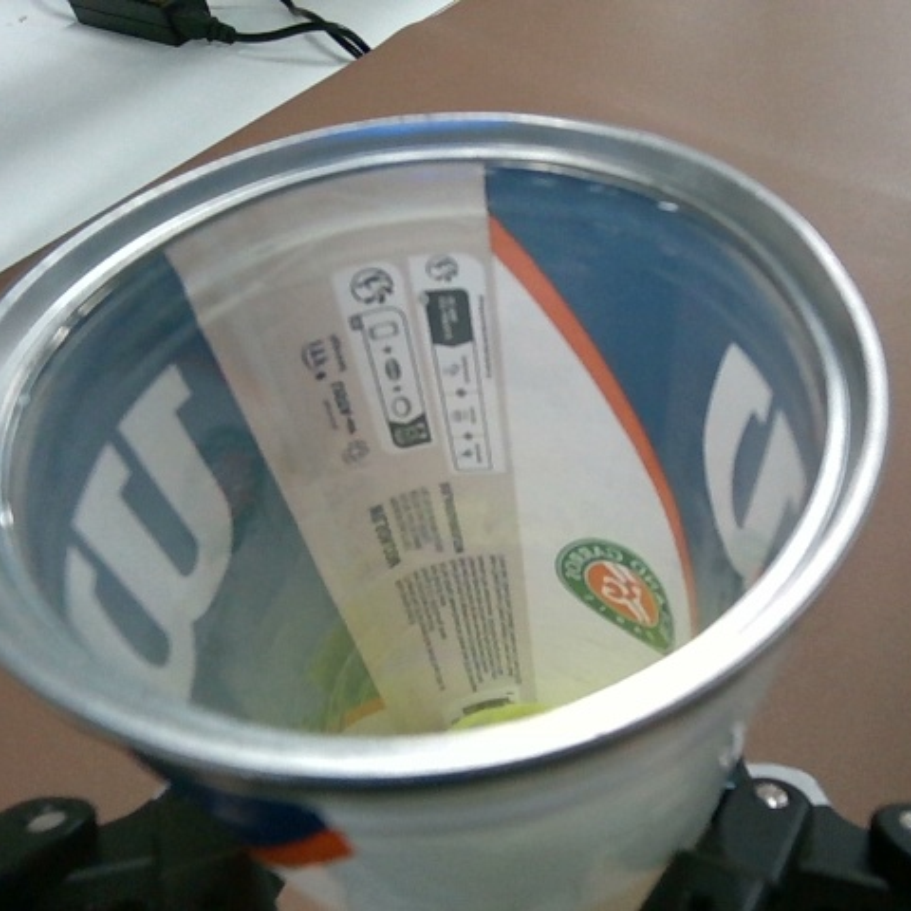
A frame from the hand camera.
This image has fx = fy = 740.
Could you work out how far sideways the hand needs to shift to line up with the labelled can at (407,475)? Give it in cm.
left 2.3

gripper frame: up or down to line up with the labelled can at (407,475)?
up

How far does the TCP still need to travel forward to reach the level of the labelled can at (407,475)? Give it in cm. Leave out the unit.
1.0

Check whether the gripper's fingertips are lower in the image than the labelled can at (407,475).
yes

